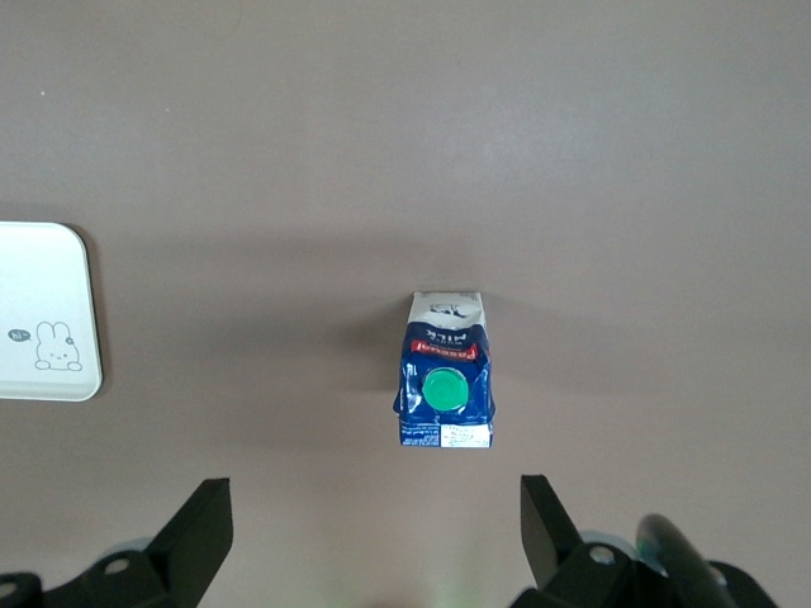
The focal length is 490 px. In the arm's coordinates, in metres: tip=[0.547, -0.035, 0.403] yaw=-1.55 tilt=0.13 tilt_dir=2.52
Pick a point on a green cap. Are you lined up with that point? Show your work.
Green cap: pixel (446, 392)
Spot straight below the gripper: (423, 280)
Offset right in the image ≈ 0.025 m
Offset up in the image ≈ -0.049 m
Image right, in the arm's axes = (cos(yaw), sin(yaw)) = (cos(-1.55), sin(-1.55)) = (0.021, -1.000)
Image up, in the arm's axes = (-sin(yaw), cos(yaw)) = (1.000, 0.021)
Move = offset right × image right + offset up × image up = 0.025 × (0.021, -1.000) + (-0.049) × (1.000, 0.021) = (-0.048, -0.026) m
Goal = tip + move = (0.547, -0.035) + (-0.048, -0.026) = (0.499, -0.061) m
Distance to move = √((-0.048)² + (-0.026)²) = 0.055 m
Lined up (within 0.02 m)? 0.055 ≥ 0.02, so no
